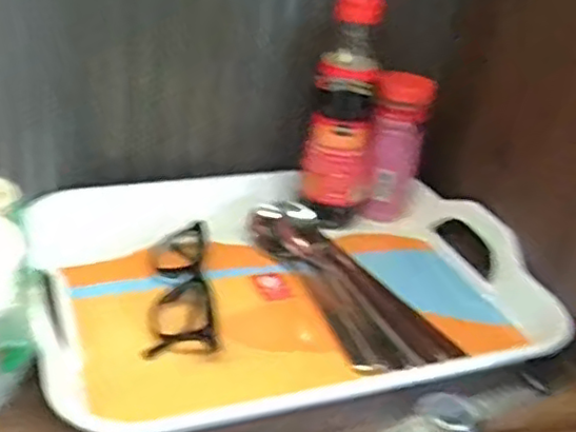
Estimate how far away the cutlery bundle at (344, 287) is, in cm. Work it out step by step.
Endpoints: (254, 209), (428, 366)
True size ~ 18.3 cm
Size in pixels = sqrt((428 - 254)**2 + (366 - 209)**2) = 234 px
Focal length ~ 690 px
Depth = focal length * true size / size in pixels = 690 * 18.3 / 234 = 54.0 cm
